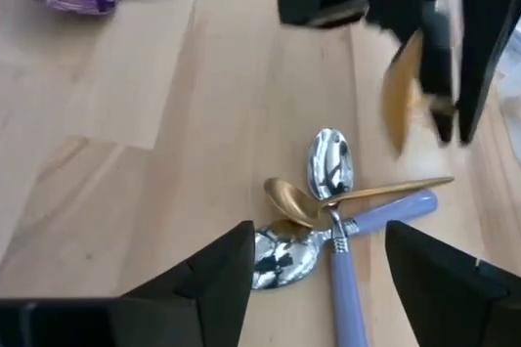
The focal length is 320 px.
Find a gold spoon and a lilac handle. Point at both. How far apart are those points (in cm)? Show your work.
Gold spoon: pixel (295, 204), depth ≈ 18.6 cm
Lilac handle: pixel (348, 311), depth ≈ 17.7 cm
Offset in the image plane ≈ 6.6 cm
Depth offset = 18.6 - 17.7 = 0.9 cm
Distance = sqrt(offset in the image plane^2 + depth offset^2) = sqrt(6.6^2 + 0.9^2) = 6.7 cm
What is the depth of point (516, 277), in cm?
6.8
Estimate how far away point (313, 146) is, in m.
0.22
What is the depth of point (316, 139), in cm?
21.8
